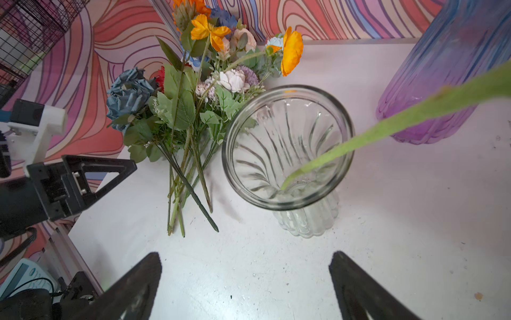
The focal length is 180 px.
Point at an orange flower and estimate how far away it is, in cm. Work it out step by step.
Pixel: (205, 29)
Edges: (193, 24), (222, 38)
Size in the image = sqrt((222 - 193)**2 + (38 - 24)**2) = 32 px
True size ~ 6.1 cm
Distance from the camera = focal length * true size / size in the image = 180 * 6.1 / 32 = 34.3 cm
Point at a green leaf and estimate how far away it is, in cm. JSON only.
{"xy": [174, 60], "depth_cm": 37.6}
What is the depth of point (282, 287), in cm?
27.7
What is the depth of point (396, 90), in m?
0.255
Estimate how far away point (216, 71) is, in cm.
39.5
